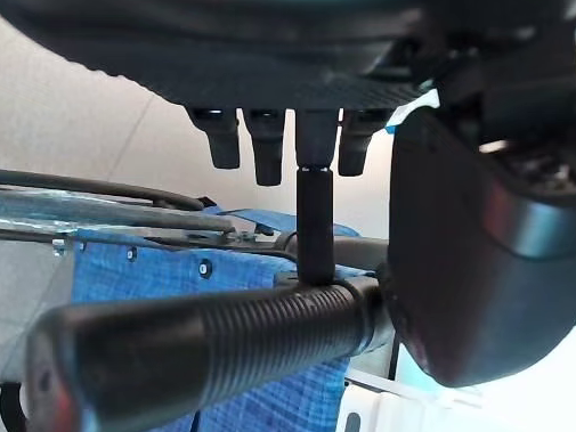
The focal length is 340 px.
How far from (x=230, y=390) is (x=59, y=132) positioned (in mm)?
738

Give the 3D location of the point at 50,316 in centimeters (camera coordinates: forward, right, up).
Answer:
(6.5, -4.4, -1.9)

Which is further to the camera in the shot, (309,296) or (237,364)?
(309,296)

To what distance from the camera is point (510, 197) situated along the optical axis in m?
0.051

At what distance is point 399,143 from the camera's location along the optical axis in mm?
74

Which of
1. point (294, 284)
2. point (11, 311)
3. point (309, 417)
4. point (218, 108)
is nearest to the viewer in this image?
point (218, 108)

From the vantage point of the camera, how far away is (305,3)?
0.048 m

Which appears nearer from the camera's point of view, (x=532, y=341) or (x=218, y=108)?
(x=532, y=341)

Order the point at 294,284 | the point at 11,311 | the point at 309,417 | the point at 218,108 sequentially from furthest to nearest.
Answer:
1. the point at 11,311
2. the point at 309,417
3. the point at 294,284
4. the point at 218,108

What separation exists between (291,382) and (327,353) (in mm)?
106

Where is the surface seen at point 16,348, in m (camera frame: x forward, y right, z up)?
(0.672, -0.531, -0.259)

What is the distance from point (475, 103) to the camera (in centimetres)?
5.5

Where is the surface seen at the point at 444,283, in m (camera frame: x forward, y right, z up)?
(0.068, 0.031, -0.013)

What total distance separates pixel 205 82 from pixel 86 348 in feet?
0.176

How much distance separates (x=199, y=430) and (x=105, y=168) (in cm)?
62.5

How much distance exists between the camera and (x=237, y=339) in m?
0.077

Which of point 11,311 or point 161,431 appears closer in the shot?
point 161,431

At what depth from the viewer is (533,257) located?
0.053 m

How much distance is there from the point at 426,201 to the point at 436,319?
0.026 metres

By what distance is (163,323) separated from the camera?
7.2cm

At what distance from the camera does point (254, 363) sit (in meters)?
0.081

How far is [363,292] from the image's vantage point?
0.377 feet

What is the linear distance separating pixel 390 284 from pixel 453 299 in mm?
22
